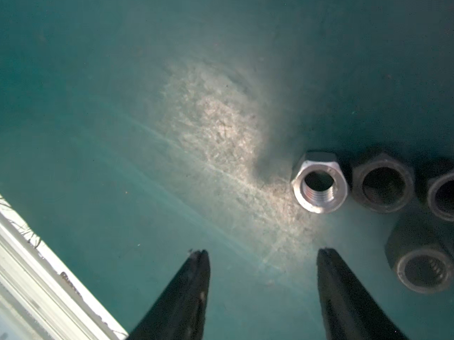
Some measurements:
[request] State the distance between the gripper fingertips and the darker nut located at (381, 177). Measure in mm. Digits only.
[reply] 66
[request] Should the TCP slide left or right to align with the brighter nut located at (318, 180)?
[reply] right
[request] Under 53 millimeters from my fingertips to the small dark nut located at (421, 263)?
[reply] no
[request] How far above or below the gripper's pointing line does the brighter nut located at (318, 180) sit in the in-hand camera? Measure in mm. Digits only. Positive means down.
[reply] -20
[request] The brighter nut located at (318, 180): still ahead of the fingertips after they advance 18 millimeters in the direction they face?
[reply] yes
